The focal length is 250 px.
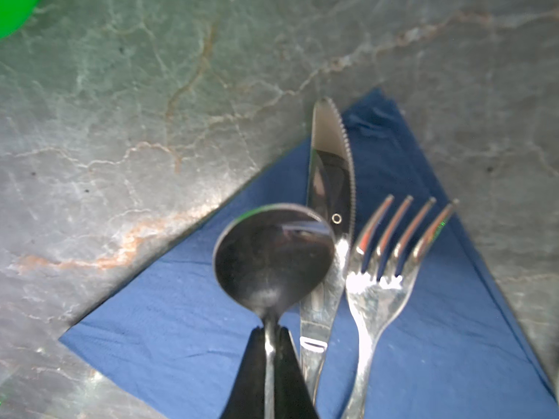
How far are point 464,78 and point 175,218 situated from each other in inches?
3.95

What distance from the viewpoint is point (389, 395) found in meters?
0.122

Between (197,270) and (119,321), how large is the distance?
0.064 metres

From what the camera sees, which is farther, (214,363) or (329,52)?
(214,363)

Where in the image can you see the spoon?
[274, 260]

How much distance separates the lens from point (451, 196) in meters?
0.078

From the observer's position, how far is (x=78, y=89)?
7.9 cm

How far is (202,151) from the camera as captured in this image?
3.26 inches

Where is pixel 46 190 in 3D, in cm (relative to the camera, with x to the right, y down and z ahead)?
(-10.0, -0.8, 10.1)

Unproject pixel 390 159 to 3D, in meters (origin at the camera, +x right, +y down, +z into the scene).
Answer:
(0.032, -0.014, 0.074)

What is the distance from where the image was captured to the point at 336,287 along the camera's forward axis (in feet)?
0.310

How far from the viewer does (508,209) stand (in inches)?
3.05

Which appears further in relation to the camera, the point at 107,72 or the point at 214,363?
the point at 214,363

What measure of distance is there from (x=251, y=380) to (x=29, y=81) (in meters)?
0.117

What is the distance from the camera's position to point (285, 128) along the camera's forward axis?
0.248 feet

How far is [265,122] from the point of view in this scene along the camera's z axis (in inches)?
2.97

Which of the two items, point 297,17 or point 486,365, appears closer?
point 297,17

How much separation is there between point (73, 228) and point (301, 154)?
108 millimetres
